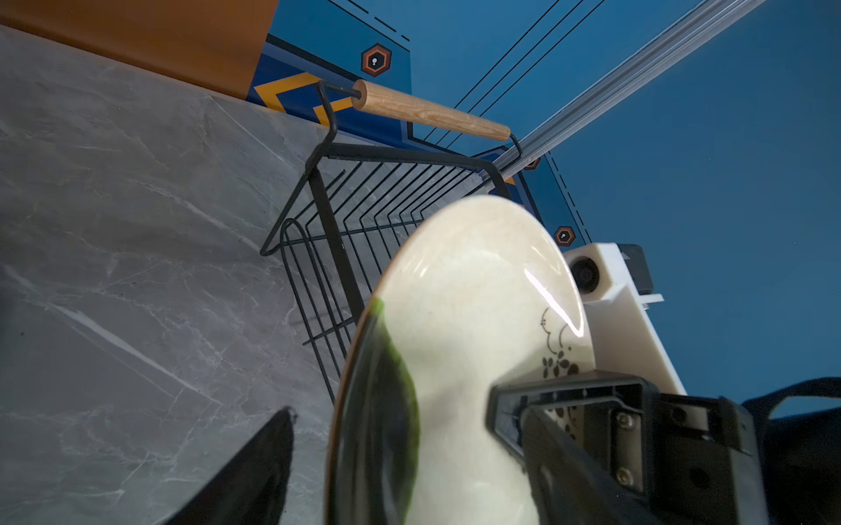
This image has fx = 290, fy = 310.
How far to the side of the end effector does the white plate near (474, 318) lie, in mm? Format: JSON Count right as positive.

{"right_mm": 29}

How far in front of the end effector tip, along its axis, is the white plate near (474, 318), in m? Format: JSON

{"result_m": 0.039}

